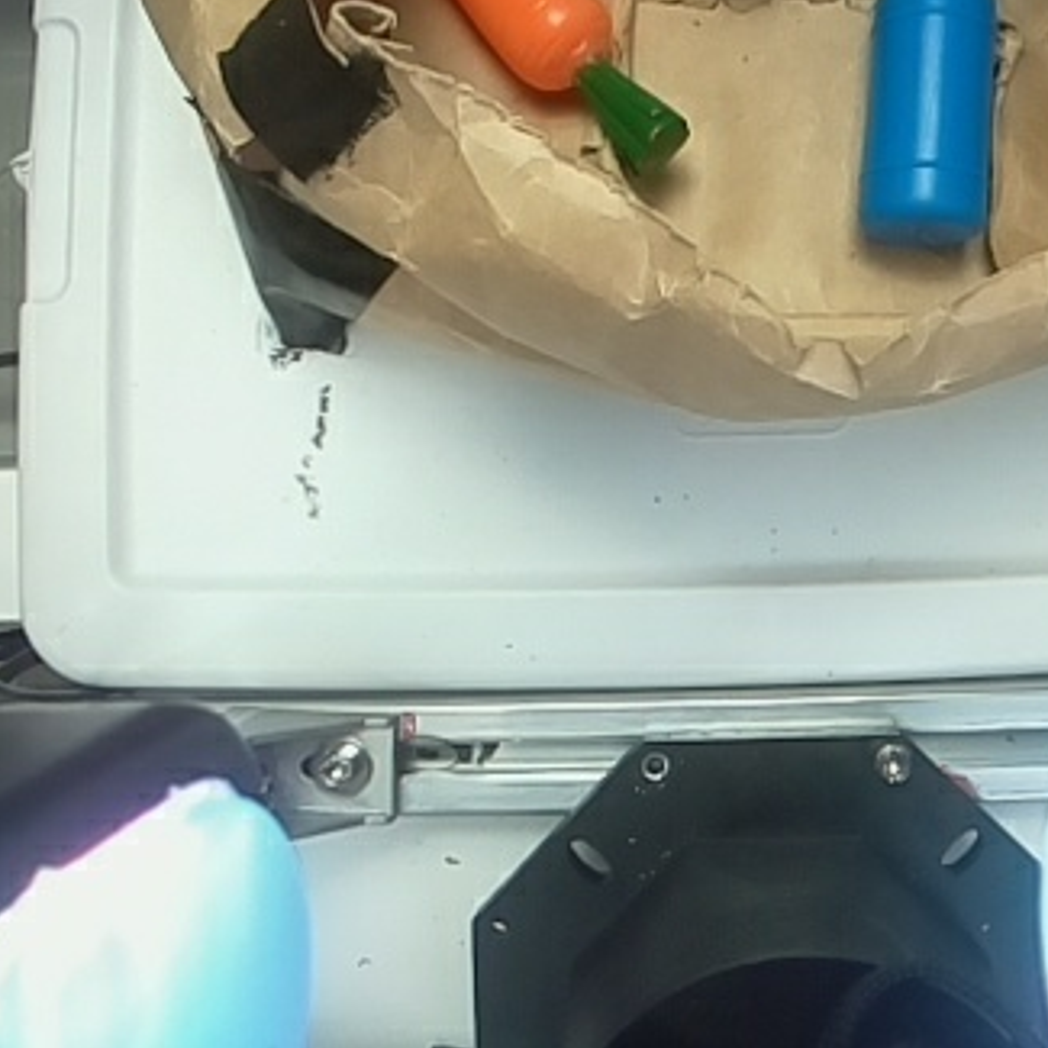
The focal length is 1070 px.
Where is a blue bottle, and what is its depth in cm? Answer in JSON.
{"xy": [933, 17], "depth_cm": 26.9}
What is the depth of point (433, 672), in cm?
28.3
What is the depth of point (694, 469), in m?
0.286
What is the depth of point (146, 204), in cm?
29.7
